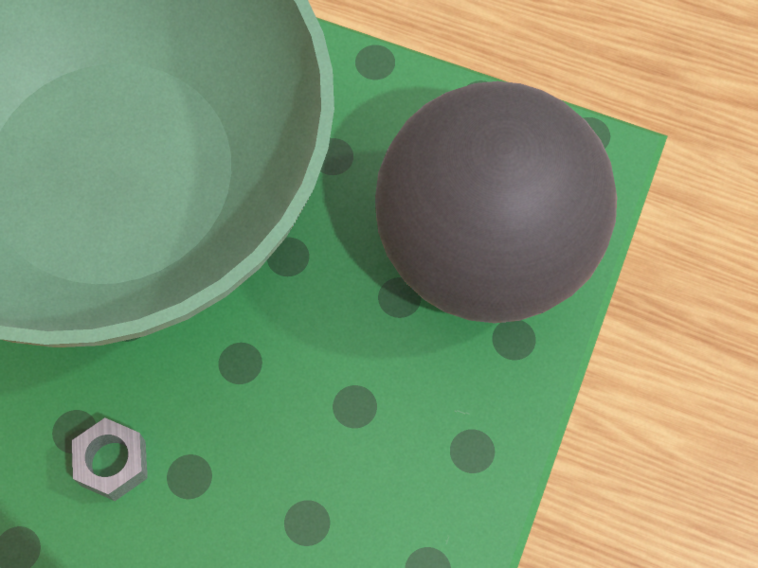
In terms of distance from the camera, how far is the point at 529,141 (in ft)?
0.915

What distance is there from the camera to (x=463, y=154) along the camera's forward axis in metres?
0.279

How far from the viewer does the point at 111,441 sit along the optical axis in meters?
0.311

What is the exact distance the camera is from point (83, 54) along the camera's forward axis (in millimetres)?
343

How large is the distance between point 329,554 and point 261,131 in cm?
10.8

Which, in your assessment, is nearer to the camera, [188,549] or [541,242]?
[541,242]

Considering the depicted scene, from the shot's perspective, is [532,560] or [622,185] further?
[532,560]

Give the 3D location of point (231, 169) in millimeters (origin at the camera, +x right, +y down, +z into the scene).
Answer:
(-38, -30, 334)

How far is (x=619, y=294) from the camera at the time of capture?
3.472 feet

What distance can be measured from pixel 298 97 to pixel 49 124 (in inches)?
2.77

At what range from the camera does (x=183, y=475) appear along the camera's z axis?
0.310 m

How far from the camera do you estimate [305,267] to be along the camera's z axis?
1.079 feet

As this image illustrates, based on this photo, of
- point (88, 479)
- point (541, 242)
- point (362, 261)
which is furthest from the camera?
point (362, 261)

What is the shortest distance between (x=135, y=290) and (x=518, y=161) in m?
0.104

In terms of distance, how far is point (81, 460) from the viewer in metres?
0.302

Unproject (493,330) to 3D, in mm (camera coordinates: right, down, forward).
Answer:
(29, 12, 323)

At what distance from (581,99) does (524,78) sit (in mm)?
53
